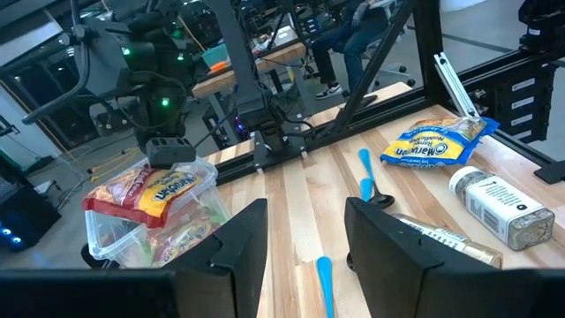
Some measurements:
[request] Sliding the ramen packet at (438, 142) straight sideways out of the frame, which way is the longer trip, right or left?
[reply] left
[request] Cropping in from just one edge, from which edge, bottom or top, would the spice bottle at (515, 216) survive longer than the ramen packet at (438, 142)?
[reply] top
